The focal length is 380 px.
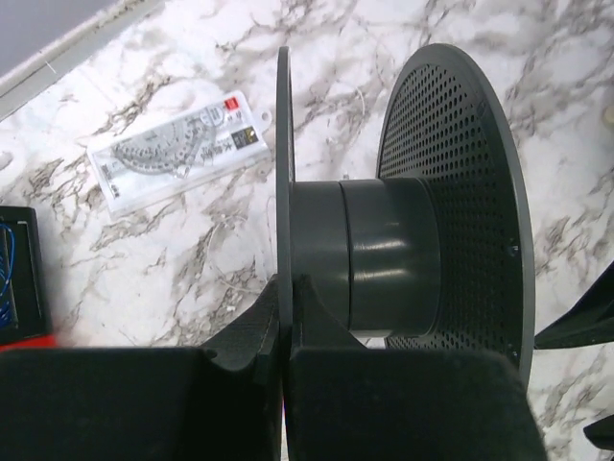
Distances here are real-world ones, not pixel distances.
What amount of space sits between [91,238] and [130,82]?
17.4 cm

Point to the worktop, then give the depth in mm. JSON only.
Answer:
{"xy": [192, 260], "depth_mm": 387}

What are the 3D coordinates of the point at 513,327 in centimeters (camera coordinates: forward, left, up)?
(11.2, -6.1, -2.7)

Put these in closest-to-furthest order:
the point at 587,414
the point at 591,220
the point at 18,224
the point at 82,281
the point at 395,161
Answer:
the point at 395,161
the point at 18,224
the point at 82,281
the point at 587,414
the point at 591,220

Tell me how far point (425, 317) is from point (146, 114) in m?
0.369

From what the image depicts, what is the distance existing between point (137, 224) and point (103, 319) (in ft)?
0.329

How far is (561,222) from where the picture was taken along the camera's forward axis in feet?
1.421

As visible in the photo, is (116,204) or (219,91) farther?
(219,91)

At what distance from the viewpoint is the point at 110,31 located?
415mm

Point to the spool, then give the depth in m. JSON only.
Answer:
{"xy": [389, 254], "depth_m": 0.160}

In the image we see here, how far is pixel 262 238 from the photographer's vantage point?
0.397m

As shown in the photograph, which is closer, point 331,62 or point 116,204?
point 116,204

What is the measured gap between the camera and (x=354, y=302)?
0.160m

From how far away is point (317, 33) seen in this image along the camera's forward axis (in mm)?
435

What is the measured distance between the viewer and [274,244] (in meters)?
0.397

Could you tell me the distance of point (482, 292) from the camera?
0.129m

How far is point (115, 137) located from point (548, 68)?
1.683ft

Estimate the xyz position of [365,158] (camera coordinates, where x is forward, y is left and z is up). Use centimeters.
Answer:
(42.0, -6.1, 8.5)

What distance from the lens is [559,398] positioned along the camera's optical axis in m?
0.406
